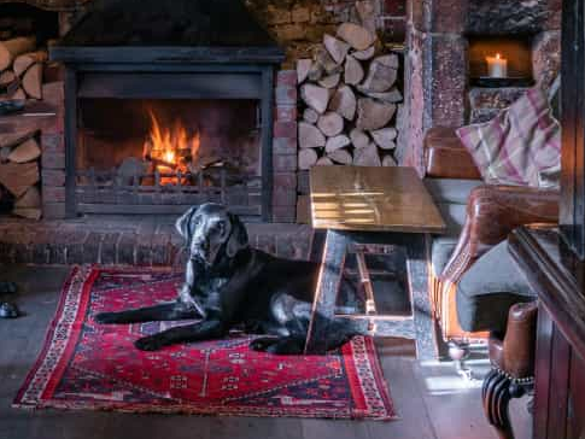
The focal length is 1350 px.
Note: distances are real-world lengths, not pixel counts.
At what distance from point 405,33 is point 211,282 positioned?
1.93m

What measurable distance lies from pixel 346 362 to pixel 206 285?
0.64 metres

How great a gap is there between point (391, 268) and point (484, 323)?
2.04 m

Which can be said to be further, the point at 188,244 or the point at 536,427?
the point at 188,244

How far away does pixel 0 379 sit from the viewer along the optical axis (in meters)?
4.37

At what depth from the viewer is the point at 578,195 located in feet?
6.51

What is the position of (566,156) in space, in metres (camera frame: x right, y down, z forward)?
(0.41, -0.09, 2.05)

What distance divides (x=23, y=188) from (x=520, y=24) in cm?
235

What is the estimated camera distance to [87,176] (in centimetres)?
623

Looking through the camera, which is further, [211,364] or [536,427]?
[211,364]

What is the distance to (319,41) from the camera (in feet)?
21.2

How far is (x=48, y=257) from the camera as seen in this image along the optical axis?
588 centimetres

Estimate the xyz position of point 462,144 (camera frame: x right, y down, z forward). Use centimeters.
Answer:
(63, -28, 507)

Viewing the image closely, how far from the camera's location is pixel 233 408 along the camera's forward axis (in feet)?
13.6

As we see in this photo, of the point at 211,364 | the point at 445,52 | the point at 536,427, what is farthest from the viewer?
the point at 445,52

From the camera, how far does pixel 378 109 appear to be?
6.33m

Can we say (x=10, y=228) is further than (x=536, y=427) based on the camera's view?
Yes

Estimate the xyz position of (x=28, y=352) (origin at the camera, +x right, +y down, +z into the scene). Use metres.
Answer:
(-0.92, 0.47, 4.65)

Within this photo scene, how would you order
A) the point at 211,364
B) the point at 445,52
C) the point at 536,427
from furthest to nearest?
the point at 445,52 > the point at 211,364 > the point at 536,427

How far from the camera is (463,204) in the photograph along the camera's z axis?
5.04m

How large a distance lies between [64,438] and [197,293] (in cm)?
120

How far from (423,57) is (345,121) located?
2.41 feet

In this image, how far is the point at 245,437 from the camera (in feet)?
12.8
